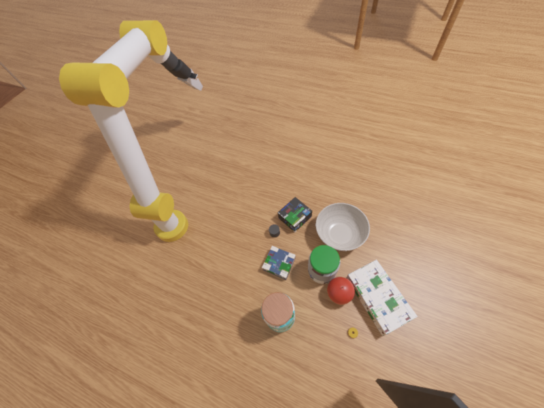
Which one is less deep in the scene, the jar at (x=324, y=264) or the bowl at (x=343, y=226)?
The jar.
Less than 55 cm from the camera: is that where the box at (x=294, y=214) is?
No.
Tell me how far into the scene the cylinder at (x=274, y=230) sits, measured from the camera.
87.9 cm.
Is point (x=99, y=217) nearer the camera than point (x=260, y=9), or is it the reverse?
Point (x=99, y=217).
